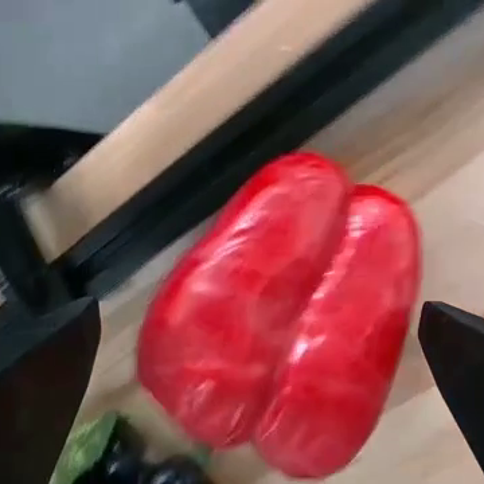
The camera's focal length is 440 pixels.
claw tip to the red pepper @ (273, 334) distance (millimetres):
5
